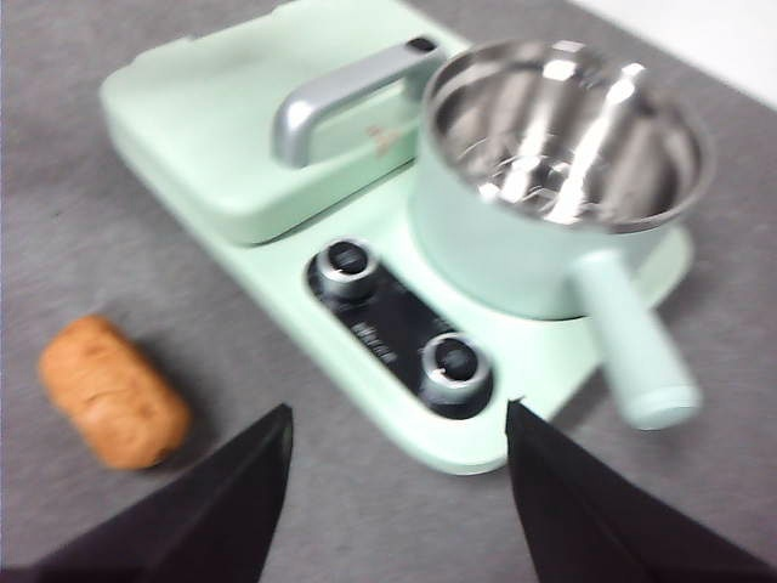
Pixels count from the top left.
1. Side offset from my fingertips to the small mint-green steamer pot located at (553, 182)?
right: 10.2 centimeters
2. left/right distance from the fingertips to the orange-brown cracked potato located at (113, 391)
left: 14.8 centimeters
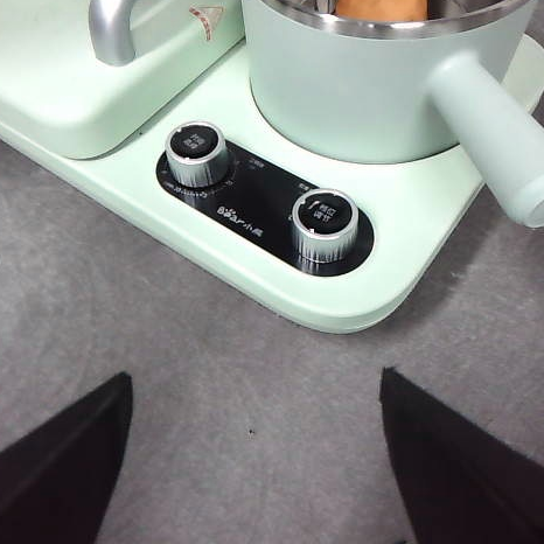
3. Side offset from my fingertips to the orange-brown potato located at (382, 1)?
right: 7.6 centimeters
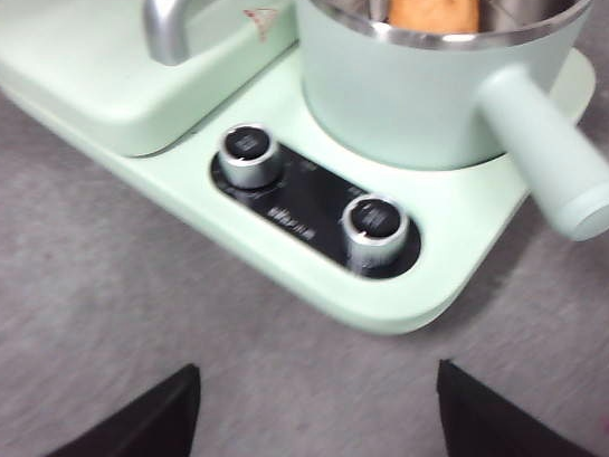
4. Side offset from my fingertips to the potato located at (434, 9)?
right: 7.1 centimeters
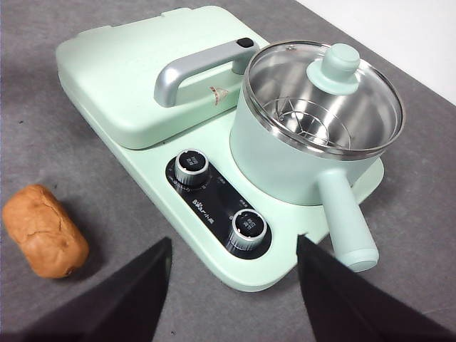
5. Side offset from my fingertips to the small steamer located at (286, 161)?
right: 4.7 centimeters
